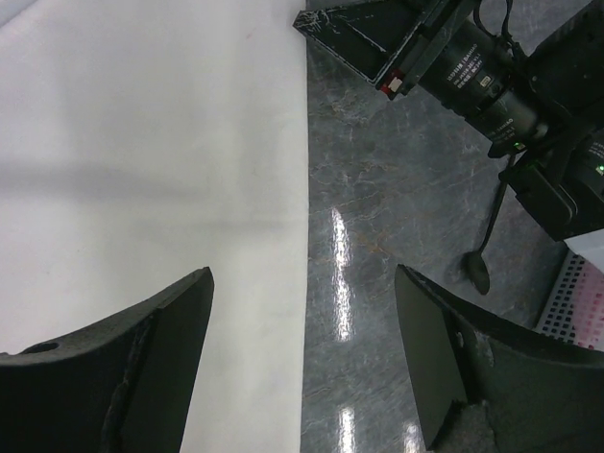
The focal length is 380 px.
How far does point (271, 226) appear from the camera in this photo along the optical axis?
327mm

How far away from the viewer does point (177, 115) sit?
0.28m

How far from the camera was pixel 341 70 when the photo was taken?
34.9cm

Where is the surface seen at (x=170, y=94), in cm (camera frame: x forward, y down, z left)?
(27.6, -9.7, 9.6)

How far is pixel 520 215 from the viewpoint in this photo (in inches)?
20.58

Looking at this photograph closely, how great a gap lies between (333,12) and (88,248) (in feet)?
0.80

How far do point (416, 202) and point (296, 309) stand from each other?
0.590ft

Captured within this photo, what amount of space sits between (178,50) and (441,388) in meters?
0.28

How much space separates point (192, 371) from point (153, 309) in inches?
1.46

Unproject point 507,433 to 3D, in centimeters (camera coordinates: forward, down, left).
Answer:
(6.8, 3.8, -3.8)

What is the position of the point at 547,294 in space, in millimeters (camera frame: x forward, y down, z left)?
(581, 106, -386)

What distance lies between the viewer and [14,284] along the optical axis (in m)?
0.24

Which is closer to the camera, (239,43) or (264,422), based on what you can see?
(239,43)

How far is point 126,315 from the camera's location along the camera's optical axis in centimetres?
9.7

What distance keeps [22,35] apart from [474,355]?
29.5 centimetres

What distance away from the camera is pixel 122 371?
78mm

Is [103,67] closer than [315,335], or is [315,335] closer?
[103,67]

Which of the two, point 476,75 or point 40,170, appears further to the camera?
point 476,75

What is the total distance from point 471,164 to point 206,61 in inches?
13.02

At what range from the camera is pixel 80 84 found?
248 millimetres

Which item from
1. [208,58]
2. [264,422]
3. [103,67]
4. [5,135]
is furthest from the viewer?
[264,422]

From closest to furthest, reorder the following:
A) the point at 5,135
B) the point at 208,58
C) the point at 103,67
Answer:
the point at 5,135 < the point at 103,67 < the point at 208,58

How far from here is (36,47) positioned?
0.23 meters
